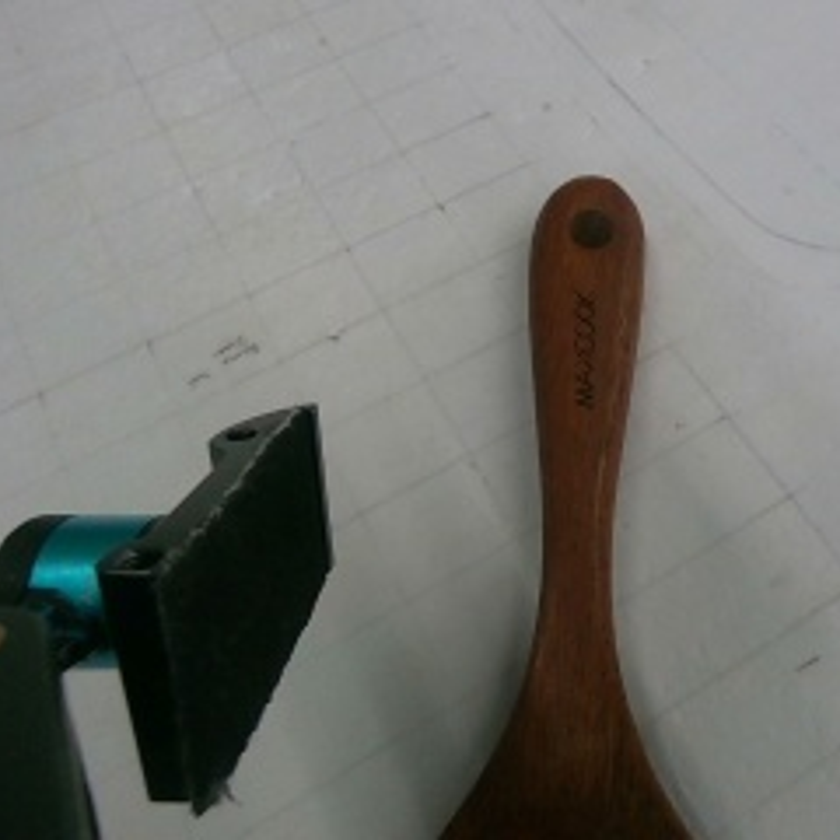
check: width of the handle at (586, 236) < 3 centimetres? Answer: yes
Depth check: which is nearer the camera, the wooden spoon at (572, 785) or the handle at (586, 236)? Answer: the wooden spoon
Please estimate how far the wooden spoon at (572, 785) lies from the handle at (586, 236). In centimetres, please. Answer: 10.3 centimetres
